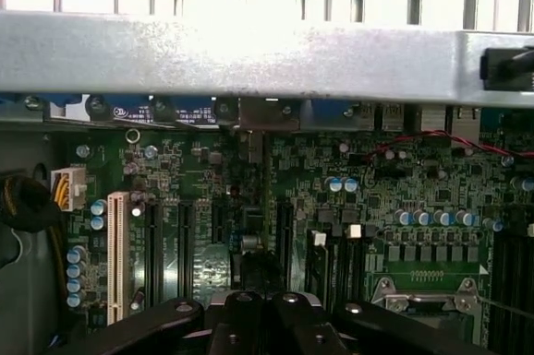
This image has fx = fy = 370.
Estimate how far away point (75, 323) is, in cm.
21.6
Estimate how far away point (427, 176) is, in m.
0.232
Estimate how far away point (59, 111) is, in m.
0.118
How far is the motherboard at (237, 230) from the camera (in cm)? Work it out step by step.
Real size ≈ 27.5 cm
Edge pixels: (67, 224), (496, 240)
Apparent size = sqrt((496 - 67)^2 + (240 - 224)^2) = 429 px
Distance = focal length * real size / apparent size = 370 * 27.5 / 429 = 23.7 cm
